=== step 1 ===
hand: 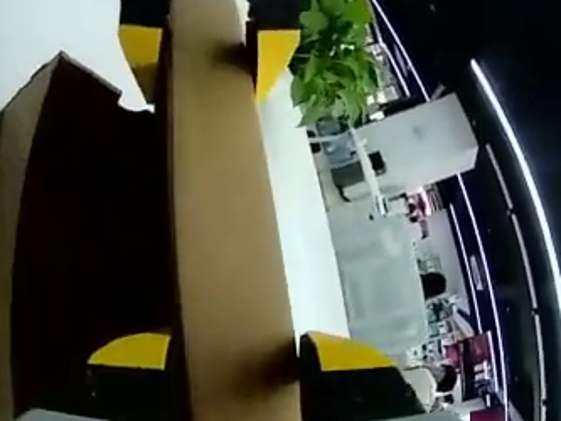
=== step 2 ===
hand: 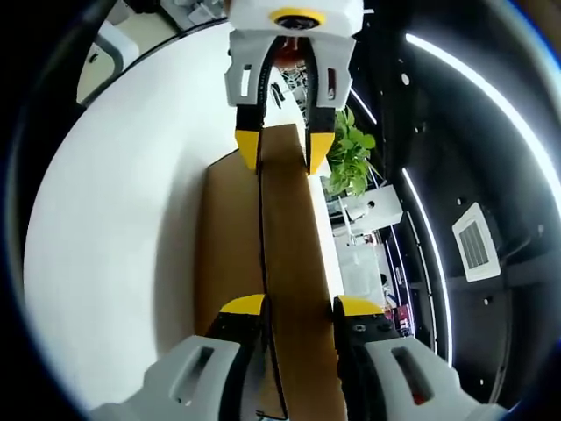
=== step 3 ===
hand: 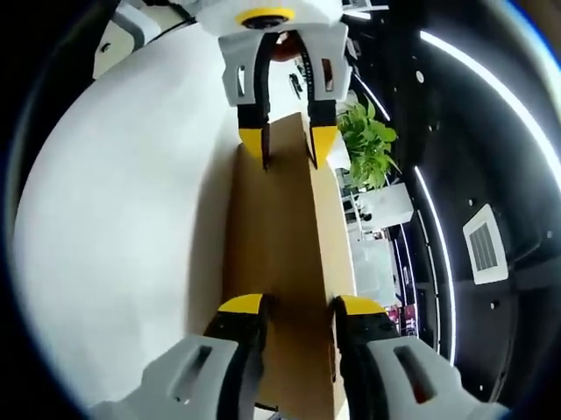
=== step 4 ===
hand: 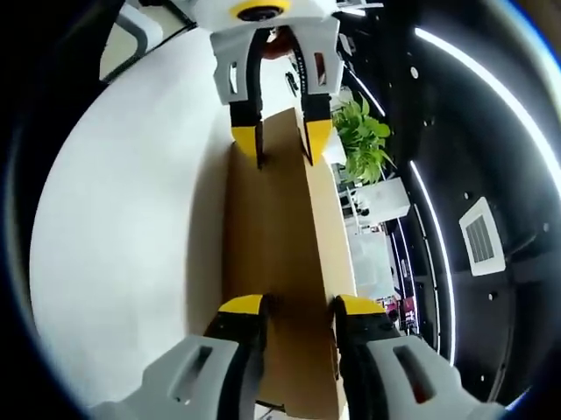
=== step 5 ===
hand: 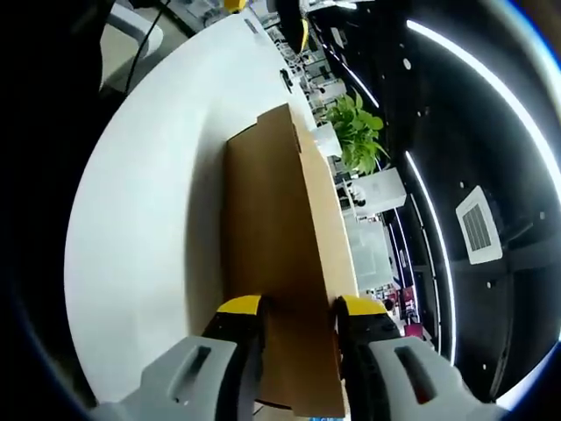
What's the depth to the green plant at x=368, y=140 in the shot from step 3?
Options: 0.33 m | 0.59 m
0.59 m
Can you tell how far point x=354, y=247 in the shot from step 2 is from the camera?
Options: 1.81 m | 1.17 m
1.17 m
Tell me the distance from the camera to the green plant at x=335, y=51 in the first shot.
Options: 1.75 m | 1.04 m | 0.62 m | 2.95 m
0.62 m
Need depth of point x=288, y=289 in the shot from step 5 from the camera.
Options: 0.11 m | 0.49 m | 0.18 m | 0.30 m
0.11 m
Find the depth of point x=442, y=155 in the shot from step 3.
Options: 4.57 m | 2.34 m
2.34 m
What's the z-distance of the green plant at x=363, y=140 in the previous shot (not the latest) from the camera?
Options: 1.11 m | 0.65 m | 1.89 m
0.65 m
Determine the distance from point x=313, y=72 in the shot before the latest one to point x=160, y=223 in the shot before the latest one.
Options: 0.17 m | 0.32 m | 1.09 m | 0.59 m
0.17 m
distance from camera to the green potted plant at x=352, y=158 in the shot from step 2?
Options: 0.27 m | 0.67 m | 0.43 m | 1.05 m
0.67 m
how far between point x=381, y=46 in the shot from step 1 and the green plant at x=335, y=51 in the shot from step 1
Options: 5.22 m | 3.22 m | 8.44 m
5.22 m
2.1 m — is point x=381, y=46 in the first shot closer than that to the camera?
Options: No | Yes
No
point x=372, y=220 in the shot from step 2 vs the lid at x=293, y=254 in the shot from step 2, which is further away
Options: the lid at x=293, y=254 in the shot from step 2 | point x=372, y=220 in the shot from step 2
point x=372, y=220 in the shot from step 2
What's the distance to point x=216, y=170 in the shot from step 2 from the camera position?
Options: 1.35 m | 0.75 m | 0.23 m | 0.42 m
0.23 m
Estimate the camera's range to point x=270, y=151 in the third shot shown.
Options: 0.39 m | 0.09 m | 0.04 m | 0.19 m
0.19 m
